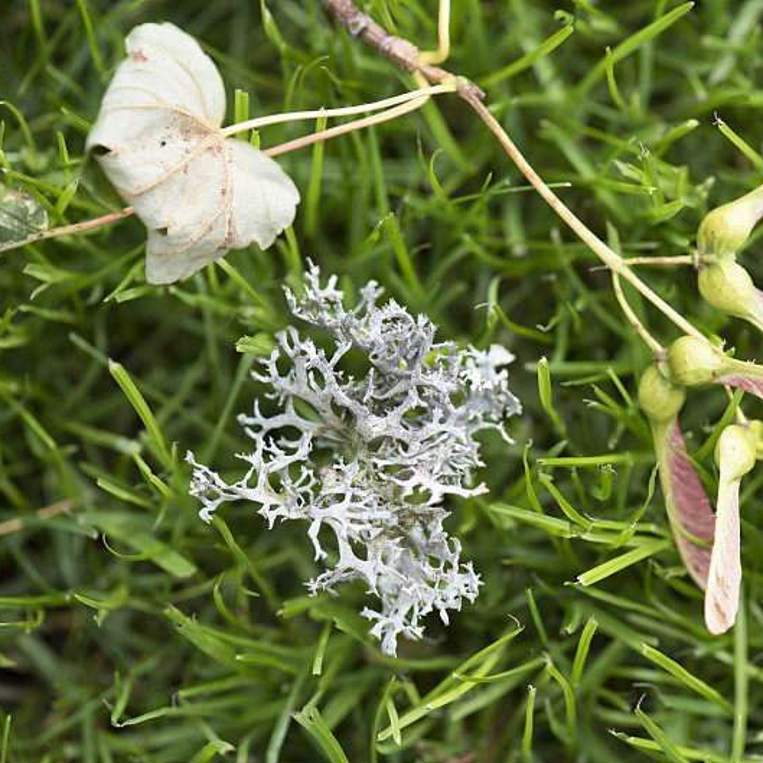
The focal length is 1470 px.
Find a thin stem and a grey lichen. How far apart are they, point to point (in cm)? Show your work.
Thin stem: pixel (573, 218), depth ≈ 25.1 cm
Grey lichen: pixel (369, 449), depth ≈ 25.1 cm
Difference across the image ≈ 5.3 cm
Depth difference = 25.1 - 25.1 = 0.0 cm
Straight-line distance = √(difference across the image² + depth difference²) = √(5.3² + 0.0²) = 5.3 cm
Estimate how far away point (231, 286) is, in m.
0.270
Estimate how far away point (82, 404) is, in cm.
28.8
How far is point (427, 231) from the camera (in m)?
0.286
